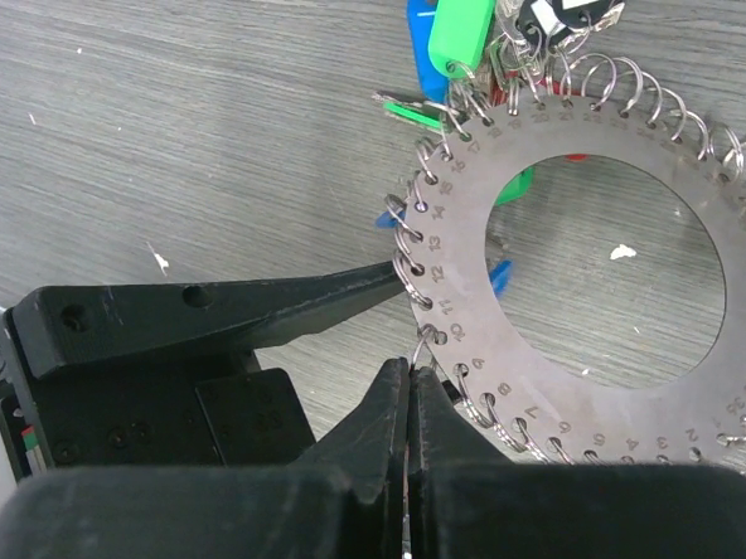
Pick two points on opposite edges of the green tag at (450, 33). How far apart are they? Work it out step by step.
Actual span ≈ 2.1 cm
Opposite edges: (431, 29), (484, 41)
Apparent span = √((484 − 431)² + (41 − 29)²) = 54 px
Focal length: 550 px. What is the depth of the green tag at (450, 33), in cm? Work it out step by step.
Distance from the camera = focal length × actual span / apparent span = 550 × 2.1 / 54 = 21.4 cm
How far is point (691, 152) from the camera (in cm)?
19.8
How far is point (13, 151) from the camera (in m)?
0.363
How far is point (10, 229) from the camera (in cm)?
39.8
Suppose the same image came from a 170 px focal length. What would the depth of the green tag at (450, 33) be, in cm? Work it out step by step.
Distance from the camera = focal length × actual span / apparent span = 170 × 2.1 / 54 = 6.6 cm
